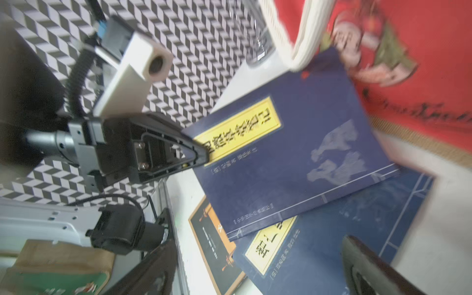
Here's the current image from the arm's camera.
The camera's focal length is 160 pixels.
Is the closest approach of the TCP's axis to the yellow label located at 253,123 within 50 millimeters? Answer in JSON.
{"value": true}
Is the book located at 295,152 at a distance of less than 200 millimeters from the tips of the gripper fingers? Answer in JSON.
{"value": true}
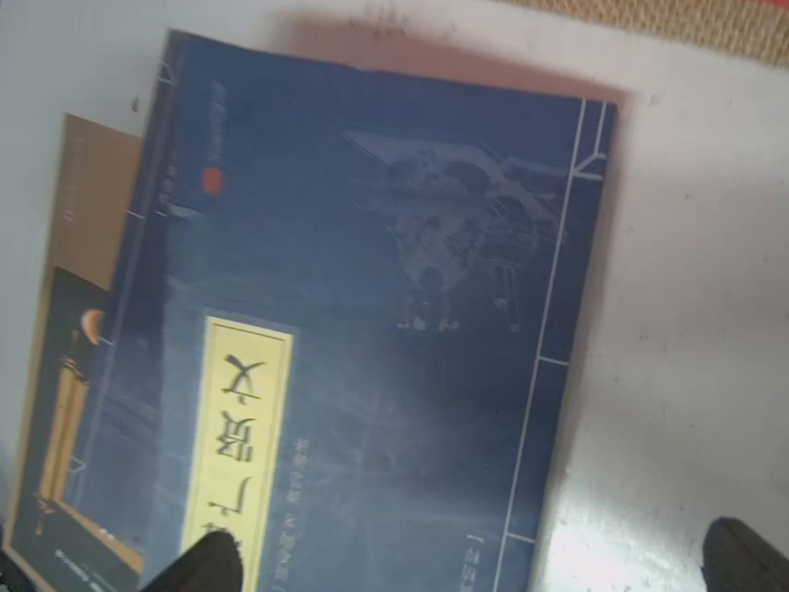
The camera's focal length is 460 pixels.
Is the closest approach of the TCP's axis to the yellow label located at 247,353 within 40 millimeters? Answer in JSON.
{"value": false}
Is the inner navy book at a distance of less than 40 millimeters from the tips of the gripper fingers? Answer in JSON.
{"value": false}
